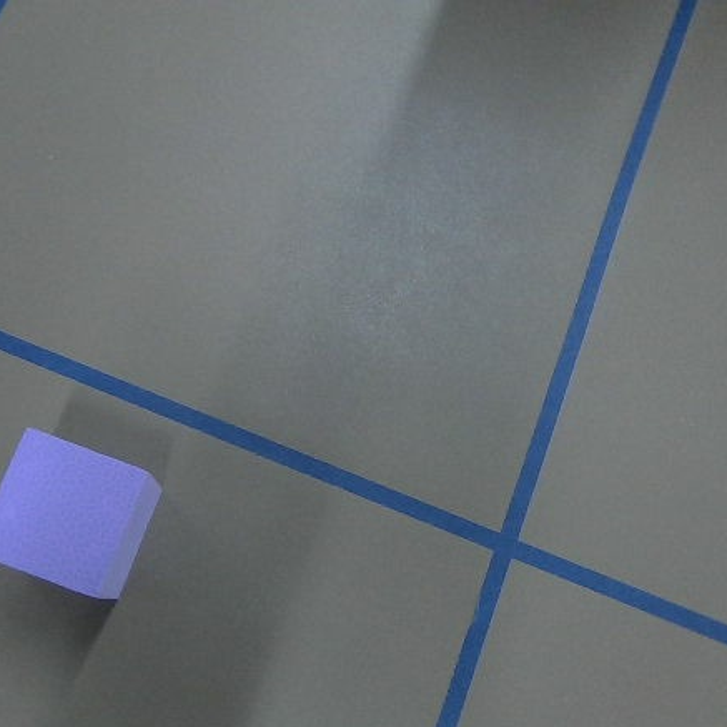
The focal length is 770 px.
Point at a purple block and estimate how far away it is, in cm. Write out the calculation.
Location: (72, 508)
Edges: (44, 578), (91, 452)
Size in the image = √((91 - 44)² + (578 - 452)²) = 134 px
True size ≈ 5.9 cm
Depth = focal length × true size / size in the image = 770 × 5.9 / 134 = 33.9 cm
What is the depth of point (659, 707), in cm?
39.6
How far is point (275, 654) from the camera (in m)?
0.39
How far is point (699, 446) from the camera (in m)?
0.43
